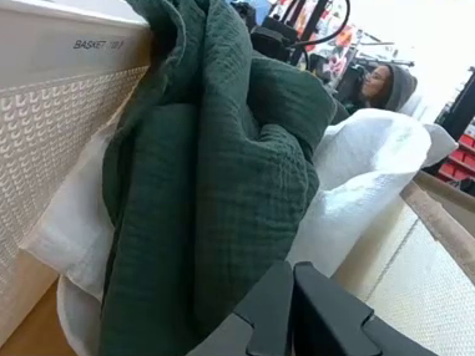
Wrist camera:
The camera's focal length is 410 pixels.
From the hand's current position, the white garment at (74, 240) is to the left.
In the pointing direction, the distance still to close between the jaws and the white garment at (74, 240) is 77 millimeters.
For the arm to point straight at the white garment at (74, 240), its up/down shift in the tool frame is 22 millimeters down.
